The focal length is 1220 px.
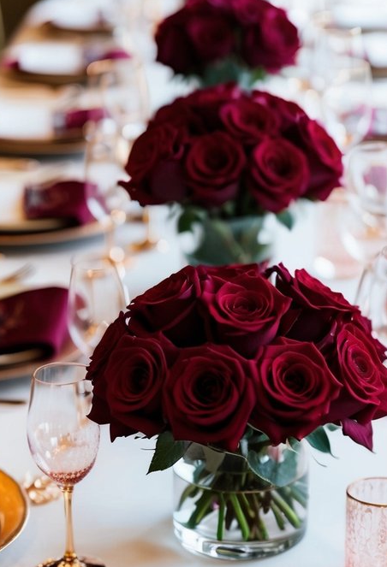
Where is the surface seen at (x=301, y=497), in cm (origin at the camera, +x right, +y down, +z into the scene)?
(10, 21, 117)

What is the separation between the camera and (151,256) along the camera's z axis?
195cm

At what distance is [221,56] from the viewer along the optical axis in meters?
2.19

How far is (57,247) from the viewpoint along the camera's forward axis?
2.02 meters

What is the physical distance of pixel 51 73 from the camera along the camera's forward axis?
3031 mm

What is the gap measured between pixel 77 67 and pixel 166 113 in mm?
1476

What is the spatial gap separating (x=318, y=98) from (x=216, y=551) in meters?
1.50

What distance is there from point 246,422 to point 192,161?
2.13 feet

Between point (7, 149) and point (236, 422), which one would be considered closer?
point (236, 422)

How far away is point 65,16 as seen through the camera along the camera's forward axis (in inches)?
144

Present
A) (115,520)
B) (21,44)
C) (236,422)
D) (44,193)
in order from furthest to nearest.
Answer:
(21,44), (44,193), (115,520), (236,422)

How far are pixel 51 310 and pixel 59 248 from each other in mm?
392

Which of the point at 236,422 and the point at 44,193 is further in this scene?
the point at 44,193

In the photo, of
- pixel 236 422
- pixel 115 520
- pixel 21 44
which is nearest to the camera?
pixel 236 422

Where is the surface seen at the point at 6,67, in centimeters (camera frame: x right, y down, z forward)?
(-47, -54, 312)

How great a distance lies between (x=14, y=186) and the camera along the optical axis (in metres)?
2.22

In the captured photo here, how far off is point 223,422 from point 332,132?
1294 mm

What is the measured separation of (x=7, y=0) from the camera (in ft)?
23.0

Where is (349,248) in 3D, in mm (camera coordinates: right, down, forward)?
(225, -51, 1757)

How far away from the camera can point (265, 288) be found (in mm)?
1058

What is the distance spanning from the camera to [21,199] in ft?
7.06

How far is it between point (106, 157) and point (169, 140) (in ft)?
1.04

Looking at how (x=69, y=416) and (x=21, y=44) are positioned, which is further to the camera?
(x=21, y=44)
